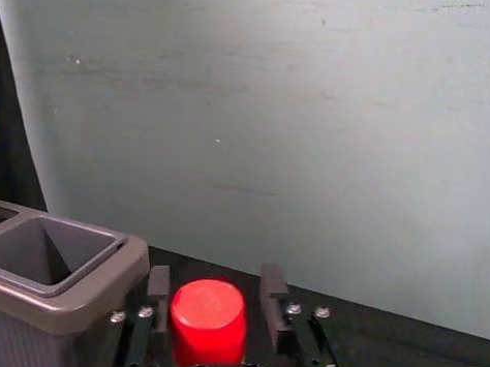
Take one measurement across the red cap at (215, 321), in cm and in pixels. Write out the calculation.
True size ≈ 2.6 cm
Edges: (170, 325), (246, 320)
Apparent size = √((246 − 170)² + (325 − 320)²) = 76 px
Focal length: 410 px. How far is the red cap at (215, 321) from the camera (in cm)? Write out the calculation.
Depth = focal length × true size ÷ apparent size = 410 × 2.6 ÷ 76 = 14.0 cm
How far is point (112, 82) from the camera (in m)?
0.840
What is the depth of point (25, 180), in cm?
90.4
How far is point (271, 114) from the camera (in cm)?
69.3
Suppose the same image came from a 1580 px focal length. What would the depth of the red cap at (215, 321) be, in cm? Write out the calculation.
Depth = focal length × true size ÷ apparent size = 1580 × 2.6 ÷ 76 = 54.1 cm
